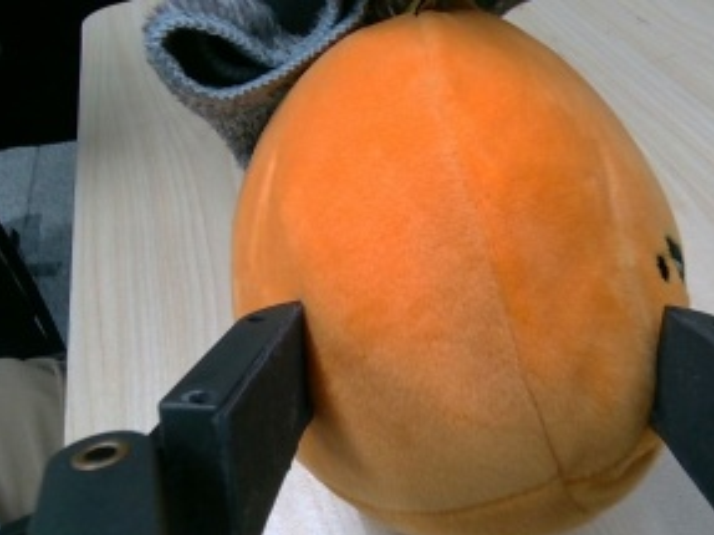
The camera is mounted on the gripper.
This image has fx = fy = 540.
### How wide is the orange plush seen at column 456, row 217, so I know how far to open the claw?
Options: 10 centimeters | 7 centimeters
7 centimeters

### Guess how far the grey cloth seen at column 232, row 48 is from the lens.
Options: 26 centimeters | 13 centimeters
13 centimeters

